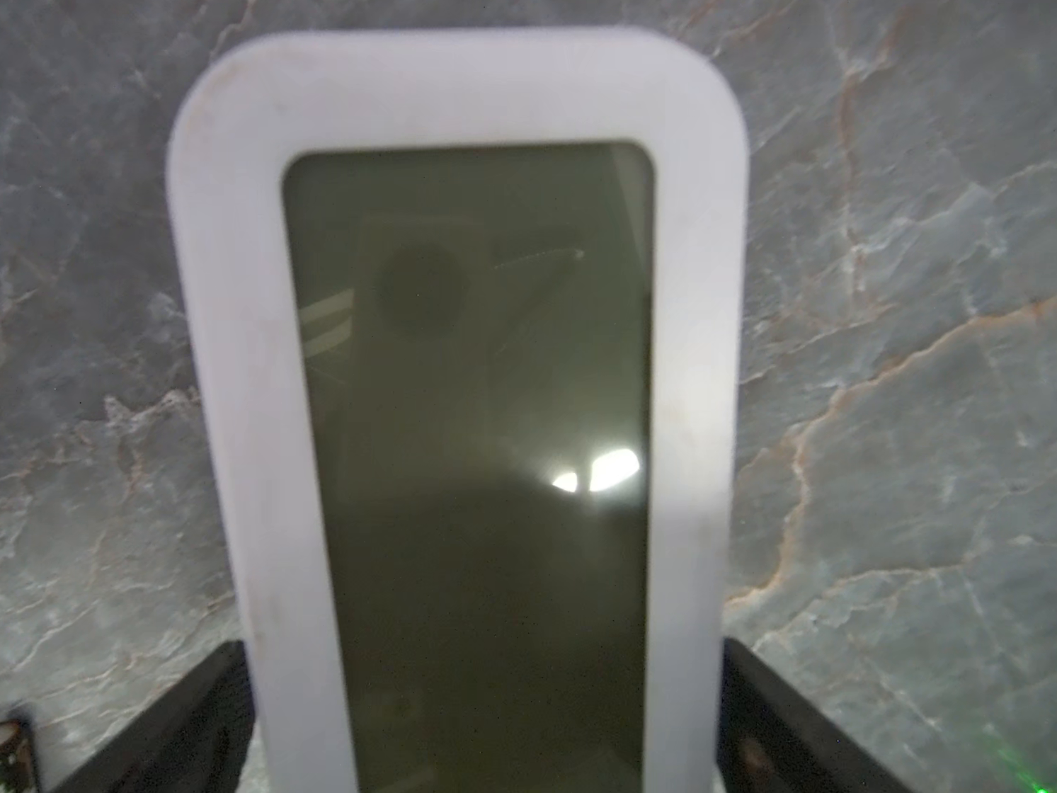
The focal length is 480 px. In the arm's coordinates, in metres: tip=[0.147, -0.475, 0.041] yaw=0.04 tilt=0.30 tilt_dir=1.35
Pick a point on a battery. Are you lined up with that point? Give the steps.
Battery: pixel (2, 767)
Where the gripper would land: (459, 592)
Offset right in the picture ≈ -0.113 m
Offset up in the picture ≈ -0.037 m
Picture right, in the arm's axes = (cos(yaw), sin(yaw)) = (cos(0.04), sin(0.04)) = (0.999, 0.040)
Picture up, in the arm's axes = (-sin(yaw), cos(yaw)) = (-0.040, 0.999)
Move = offset right · picture right + offset up · picture up = -0.113 · (0.999, 0.040) + (-0.037) · (-0.040, 0.999) = (-0.111, -0.041) m
New position = tip + move = (0.147, -0.475) + (-0.111, -0.041) = (0.036, -0.516) m
Distance to move = √((-0.111)² + (-0.041)²) = 0.118 m
Lined up (within 0.02 m)? 0.118 ≥ 0.02, so no
